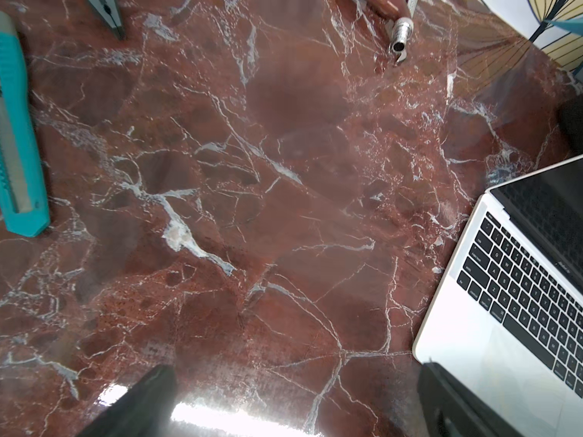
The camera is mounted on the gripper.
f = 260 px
Input: Is the laptop at (552, 282) leftward or rightward of the gripper?
A: right
B: left
Output: A
Input: how far forward along the tool axis is the laptop at (552, 282) relative to the finger tips
A: 20.7 centimeters
B: 9.8 centimeters
C: 43.7 centimeters
D: 4.7 centimeters
Output: A
